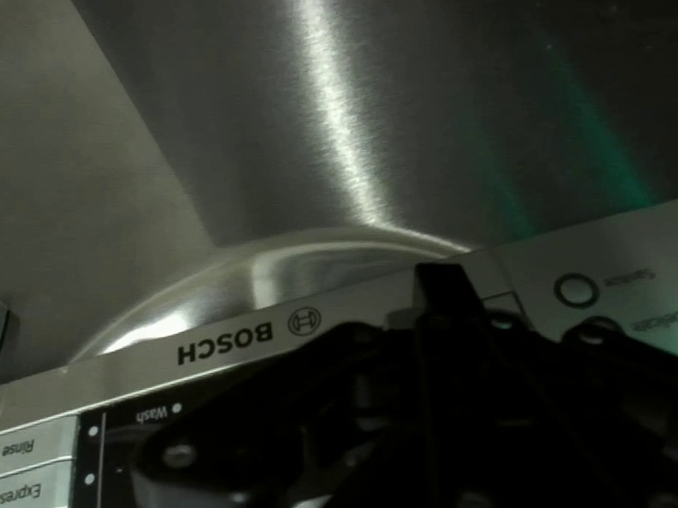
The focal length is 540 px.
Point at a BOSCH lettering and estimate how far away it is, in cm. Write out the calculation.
Pixel: (198, 350)
Edge pixels: (177, 356), (271, 330)
Apparent size = sqrt((271 - 177)**2 + (356 - 330)**2) = 98 px
True size ~ 3.4 cm
Depth = focal length * true size / apparent size = 540 * 3.4 / 98 = 18.7 cm
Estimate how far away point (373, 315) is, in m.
0.181
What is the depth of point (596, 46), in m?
0.288
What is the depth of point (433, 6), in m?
0.362
